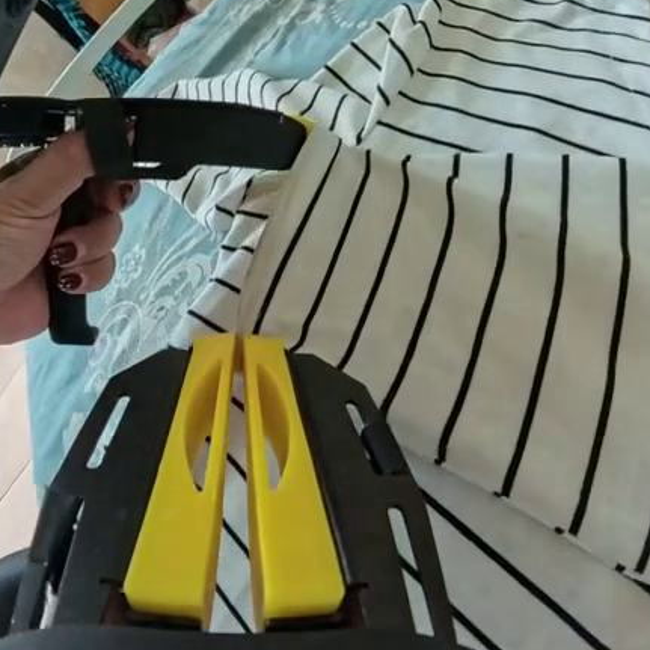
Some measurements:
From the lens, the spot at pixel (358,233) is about 22.5 cm away.
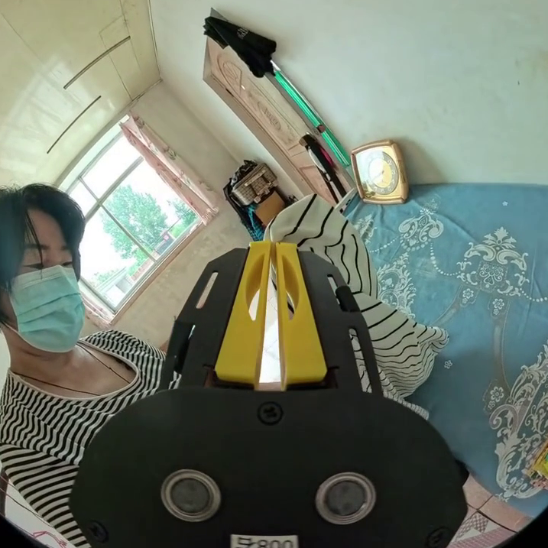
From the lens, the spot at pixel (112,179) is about 292.1 cm away.
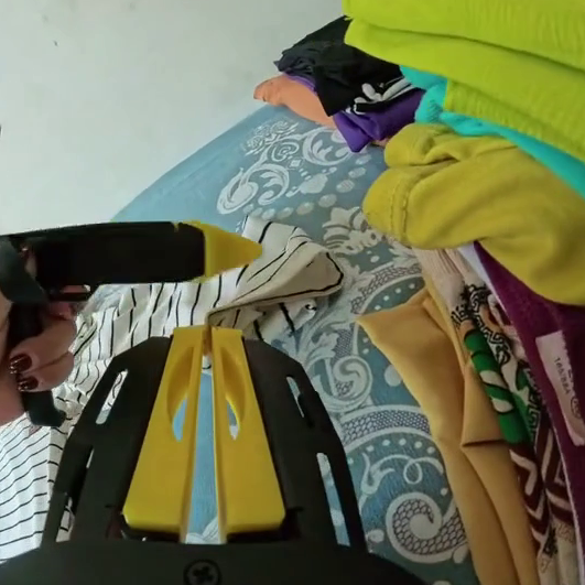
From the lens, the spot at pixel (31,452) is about 31.2 cm away.
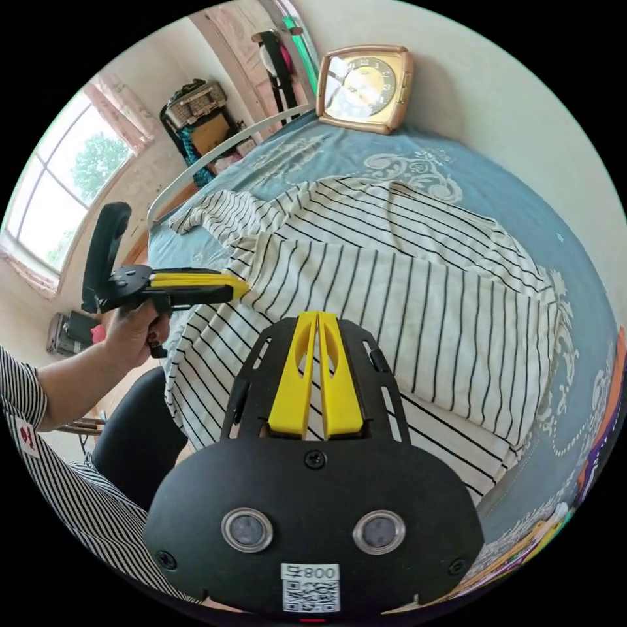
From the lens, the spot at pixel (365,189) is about 32.3 cm away.
